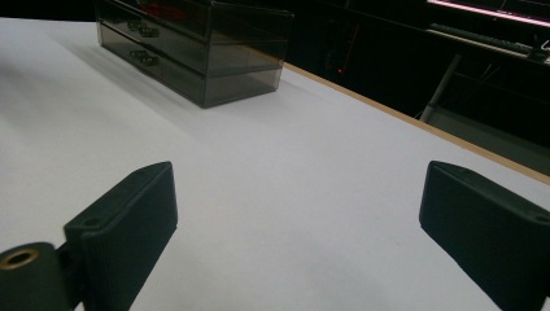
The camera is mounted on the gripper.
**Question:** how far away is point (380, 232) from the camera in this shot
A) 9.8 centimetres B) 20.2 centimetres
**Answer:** B

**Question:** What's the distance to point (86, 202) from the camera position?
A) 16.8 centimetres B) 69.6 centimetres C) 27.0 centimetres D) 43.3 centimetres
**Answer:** A

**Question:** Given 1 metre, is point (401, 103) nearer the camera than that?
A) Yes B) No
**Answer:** B

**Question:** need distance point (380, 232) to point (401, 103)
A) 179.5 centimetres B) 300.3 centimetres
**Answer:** A

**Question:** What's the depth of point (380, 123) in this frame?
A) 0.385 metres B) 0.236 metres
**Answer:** A

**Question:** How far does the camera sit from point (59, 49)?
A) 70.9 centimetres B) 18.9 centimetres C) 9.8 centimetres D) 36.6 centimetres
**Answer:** D

